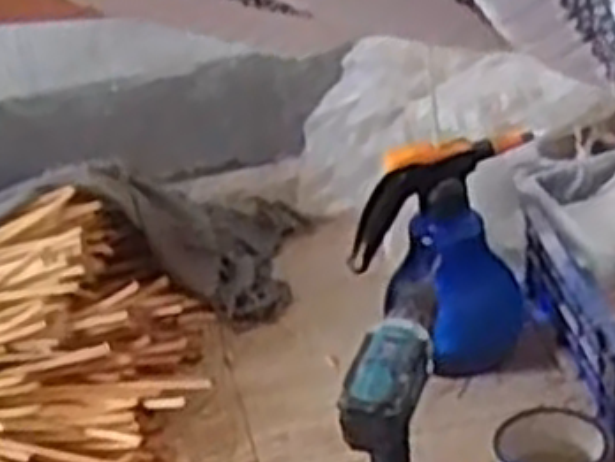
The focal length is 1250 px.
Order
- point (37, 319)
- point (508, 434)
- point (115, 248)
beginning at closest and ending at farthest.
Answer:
point (508, 434), point (37, 319), point (115, 248)

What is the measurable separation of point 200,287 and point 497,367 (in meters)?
0.375

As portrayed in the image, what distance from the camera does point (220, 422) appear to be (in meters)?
1.263

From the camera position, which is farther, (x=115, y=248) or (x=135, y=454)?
(x=115, y=248)

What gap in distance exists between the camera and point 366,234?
3.987ft

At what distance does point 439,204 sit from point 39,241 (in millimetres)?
429

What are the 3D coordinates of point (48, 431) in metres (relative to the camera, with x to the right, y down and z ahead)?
(-0.255, 0.197, 1.211)

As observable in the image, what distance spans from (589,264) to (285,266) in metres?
0.399

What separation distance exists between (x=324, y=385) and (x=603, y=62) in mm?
1050

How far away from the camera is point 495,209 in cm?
137.0

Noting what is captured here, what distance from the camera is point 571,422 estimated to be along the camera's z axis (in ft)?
3.572

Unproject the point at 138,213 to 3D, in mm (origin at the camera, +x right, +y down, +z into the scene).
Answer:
(-198, -21, 1448)

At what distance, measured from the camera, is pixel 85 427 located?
1.223 meters

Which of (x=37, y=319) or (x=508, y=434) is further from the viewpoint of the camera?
(x=37, y=319)

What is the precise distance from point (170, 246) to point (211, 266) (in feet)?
0.174

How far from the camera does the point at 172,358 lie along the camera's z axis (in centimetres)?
130.1

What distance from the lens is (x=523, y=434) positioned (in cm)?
112.0

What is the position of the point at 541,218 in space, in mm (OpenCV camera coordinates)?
(237, -12, 1286)

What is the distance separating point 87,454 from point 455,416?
364 millimetres

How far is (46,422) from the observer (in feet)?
3.985

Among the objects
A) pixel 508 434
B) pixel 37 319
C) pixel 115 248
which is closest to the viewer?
pixel 508 434

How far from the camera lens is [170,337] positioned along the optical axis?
4.322 feet
